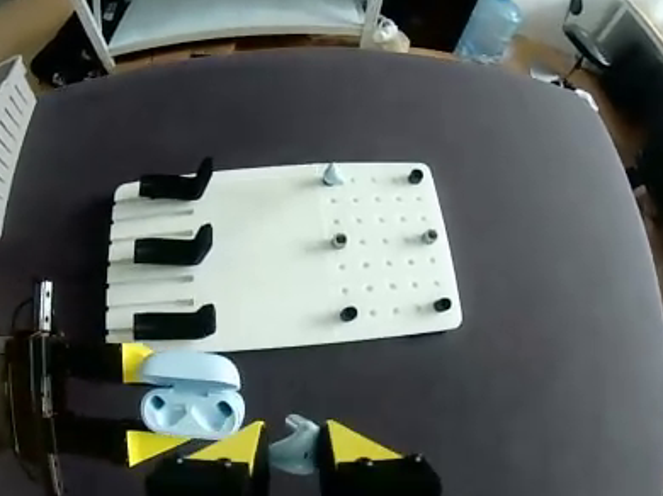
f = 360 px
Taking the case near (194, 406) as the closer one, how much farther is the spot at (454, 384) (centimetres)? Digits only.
13
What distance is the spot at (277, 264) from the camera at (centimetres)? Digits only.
28
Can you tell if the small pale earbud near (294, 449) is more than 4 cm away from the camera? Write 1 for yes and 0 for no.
1
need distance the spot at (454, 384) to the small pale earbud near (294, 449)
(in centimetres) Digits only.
22
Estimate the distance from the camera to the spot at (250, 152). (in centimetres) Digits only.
33
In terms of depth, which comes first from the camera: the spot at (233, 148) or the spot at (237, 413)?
spot at (237, 413)
